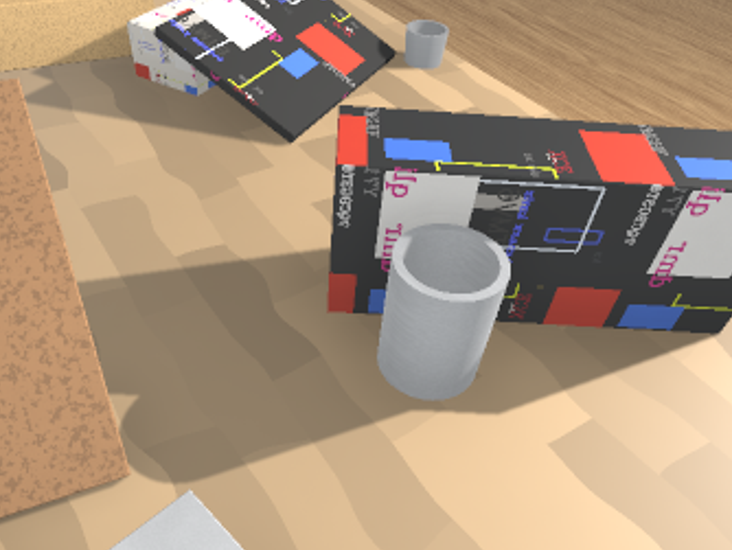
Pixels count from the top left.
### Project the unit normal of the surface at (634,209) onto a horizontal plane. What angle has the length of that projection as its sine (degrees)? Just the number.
90

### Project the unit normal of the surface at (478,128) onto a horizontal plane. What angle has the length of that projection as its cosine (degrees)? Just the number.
90

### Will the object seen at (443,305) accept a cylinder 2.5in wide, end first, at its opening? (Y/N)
N

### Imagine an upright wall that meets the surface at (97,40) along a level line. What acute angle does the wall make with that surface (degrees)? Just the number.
0

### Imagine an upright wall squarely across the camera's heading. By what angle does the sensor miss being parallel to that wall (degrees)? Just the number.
42

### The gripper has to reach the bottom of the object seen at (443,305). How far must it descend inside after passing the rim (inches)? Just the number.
2.5

